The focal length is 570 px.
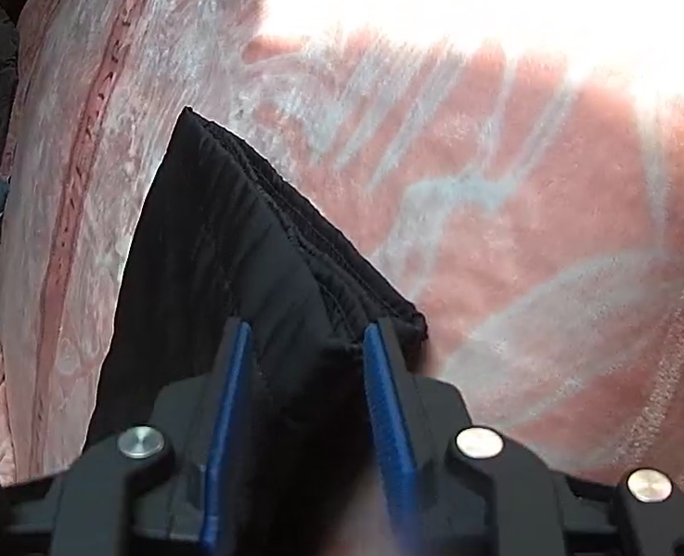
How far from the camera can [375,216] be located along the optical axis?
0.596 ft

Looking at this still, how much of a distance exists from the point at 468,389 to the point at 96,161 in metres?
0.48

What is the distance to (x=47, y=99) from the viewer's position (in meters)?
0.91

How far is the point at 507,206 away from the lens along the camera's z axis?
145 millimetres

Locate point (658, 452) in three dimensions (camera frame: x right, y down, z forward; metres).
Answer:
(0.099, 0.058, 0.153)

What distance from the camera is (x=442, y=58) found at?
16.8 cm

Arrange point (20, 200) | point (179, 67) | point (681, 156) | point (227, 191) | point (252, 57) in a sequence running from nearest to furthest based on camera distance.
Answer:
point (681, 156) < point (227, 191) < point (252, 57) < point (179, 67) < point (20, 200)

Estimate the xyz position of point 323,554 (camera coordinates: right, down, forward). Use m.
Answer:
(-0.005, 0.095, 0.179)

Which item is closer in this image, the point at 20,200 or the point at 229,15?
the point at 229,15

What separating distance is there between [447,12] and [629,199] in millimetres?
89

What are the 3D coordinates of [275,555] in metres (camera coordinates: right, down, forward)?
(-0.023, 0.105, 0.194)

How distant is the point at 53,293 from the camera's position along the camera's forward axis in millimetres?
625

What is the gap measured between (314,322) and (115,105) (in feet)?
1.40

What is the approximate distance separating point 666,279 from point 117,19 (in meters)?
0.65

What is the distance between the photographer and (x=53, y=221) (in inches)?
26.46

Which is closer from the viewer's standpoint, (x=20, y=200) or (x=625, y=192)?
(x=625, y=192)

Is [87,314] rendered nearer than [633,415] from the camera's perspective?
No

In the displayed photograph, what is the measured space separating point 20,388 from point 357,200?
34.78 inches

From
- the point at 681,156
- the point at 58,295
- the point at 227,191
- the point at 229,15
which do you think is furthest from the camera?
the point at 58,295

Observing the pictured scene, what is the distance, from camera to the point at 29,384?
0.76 metres

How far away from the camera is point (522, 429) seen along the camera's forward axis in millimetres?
140

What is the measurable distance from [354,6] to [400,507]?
0.20 m

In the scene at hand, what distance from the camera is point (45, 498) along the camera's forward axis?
0.07 metres
